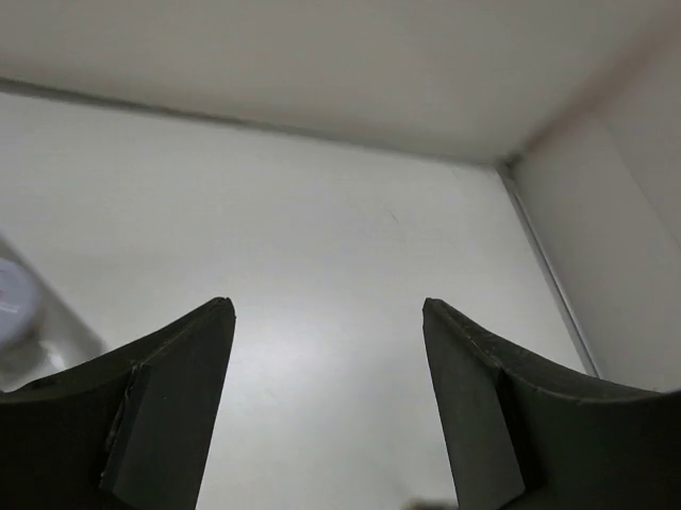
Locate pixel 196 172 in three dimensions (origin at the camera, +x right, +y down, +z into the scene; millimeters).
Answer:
(-166, -100, 468)

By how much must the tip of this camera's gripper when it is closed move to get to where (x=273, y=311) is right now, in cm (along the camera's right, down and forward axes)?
(-6.6, 3.6, 28.0)

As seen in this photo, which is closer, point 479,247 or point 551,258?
point 479,247

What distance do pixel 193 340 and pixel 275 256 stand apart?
35.4cm

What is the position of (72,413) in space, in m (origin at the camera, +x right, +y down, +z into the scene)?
(-0.041, 0.023, 0.062)

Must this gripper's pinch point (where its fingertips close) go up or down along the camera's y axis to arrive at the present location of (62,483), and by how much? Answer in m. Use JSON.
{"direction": "down", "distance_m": 0.018}

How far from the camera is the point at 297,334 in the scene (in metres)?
0.429

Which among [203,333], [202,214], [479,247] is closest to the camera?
[203,333]

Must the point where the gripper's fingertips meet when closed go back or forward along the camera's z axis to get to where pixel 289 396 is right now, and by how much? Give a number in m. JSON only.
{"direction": "forward", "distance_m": 0.246}

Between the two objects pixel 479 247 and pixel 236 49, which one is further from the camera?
pixel 479 247

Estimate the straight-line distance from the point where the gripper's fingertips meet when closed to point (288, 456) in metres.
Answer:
0.275

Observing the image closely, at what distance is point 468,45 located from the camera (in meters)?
0.513

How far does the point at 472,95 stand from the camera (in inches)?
23.48

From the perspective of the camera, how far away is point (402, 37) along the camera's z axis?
484mm

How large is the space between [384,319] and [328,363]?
94 millimetres

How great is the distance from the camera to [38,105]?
0.423 meters

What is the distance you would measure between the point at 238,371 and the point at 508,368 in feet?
1.118

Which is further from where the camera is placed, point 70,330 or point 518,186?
point 518,186

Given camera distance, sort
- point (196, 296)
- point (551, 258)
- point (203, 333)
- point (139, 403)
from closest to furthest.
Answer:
point (139, 403), point (203, 333), point (196, 296), point (551, 258)

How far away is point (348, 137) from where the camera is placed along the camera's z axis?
0.613 metres

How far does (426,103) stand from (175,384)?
22.70 inches

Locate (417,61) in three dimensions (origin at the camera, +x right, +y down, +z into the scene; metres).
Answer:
(0.093, -0.251, 0.519)

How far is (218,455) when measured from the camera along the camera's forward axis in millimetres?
347

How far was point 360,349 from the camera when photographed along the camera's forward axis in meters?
0.453

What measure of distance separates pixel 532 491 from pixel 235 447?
336 mm

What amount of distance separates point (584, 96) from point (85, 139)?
27.59 inches

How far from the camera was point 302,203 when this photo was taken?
0.514 meters
